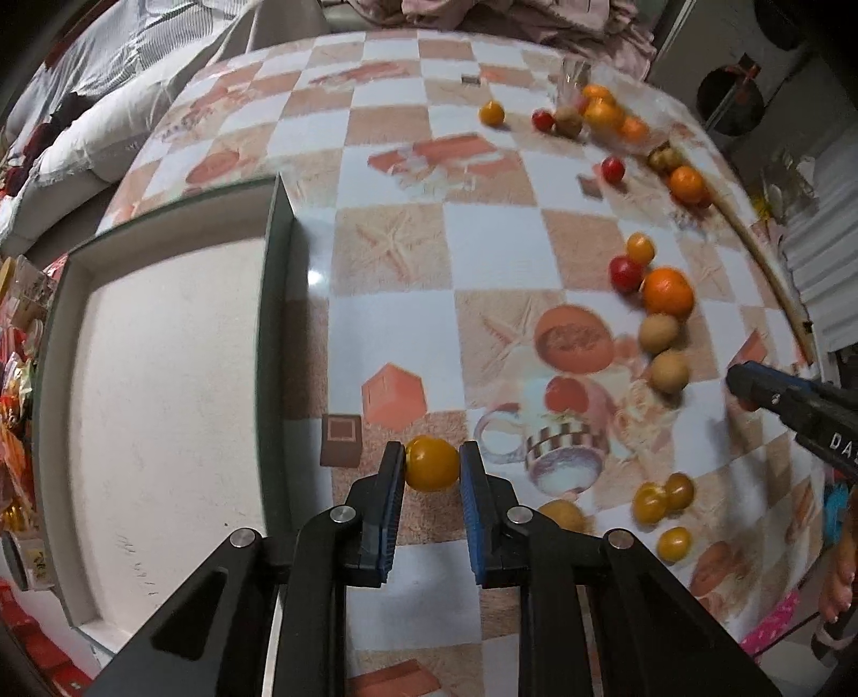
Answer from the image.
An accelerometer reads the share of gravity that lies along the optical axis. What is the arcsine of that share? 72 deg
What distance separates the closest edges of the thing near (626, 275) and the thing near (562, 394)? 66 millimetres
